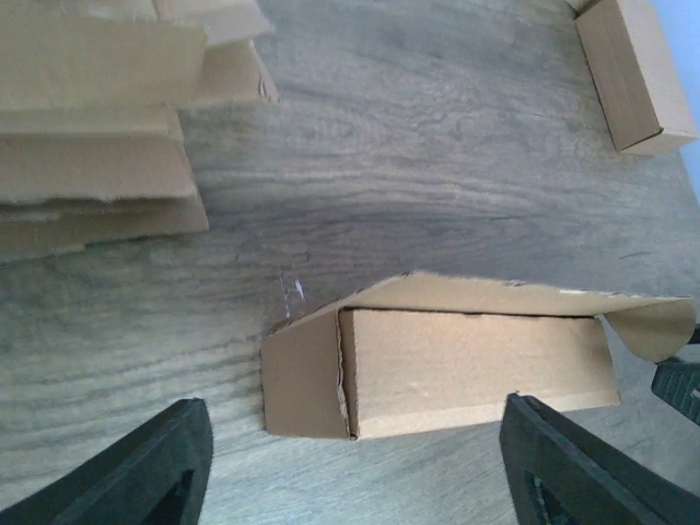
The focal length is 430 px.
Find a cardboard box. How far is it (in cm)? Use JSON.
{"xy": [626, 46], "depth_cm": 48.7}
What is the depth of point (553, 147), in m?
0.44
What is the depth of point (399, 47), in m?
0.36
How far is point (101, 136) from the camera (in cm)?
21.5
